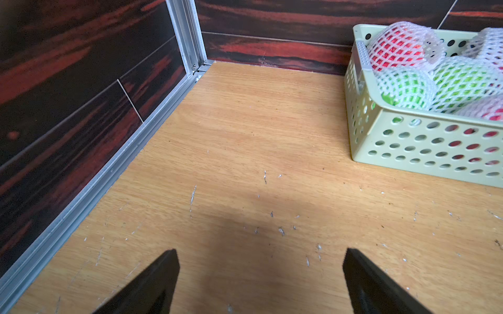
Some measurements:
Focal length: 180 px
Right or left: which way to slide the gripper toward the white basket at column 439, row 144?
right
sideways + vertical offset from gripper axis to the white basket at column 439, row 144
right: 18.1 cm and up: 2.1 cm
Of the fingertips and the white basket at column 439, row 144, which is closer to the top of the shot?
the white basket at column 439, row 144
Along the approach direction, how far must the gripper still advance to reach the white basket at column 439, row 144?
roughly 10.1 cm
